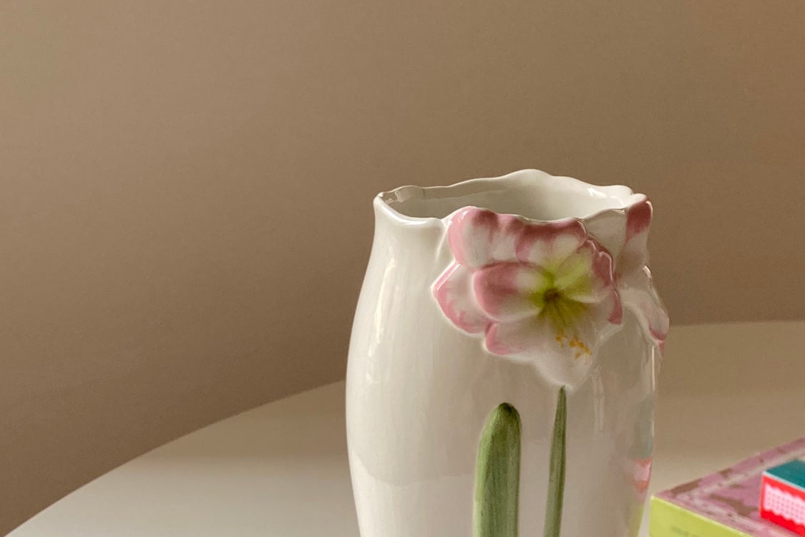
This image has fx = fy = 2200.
Estimate the pink flower at pixel x=529, y=291's real width, not how big it looks in the image.
A: 13.8 centimeters B: 6.6 centimeters
B
How far does the camera sit from the white vase at pixel x=501, y=452?
A: 79.4 centimeters B: 116.1 centimeters C: 169.8 centimeters D: 248.3 centimeters
A
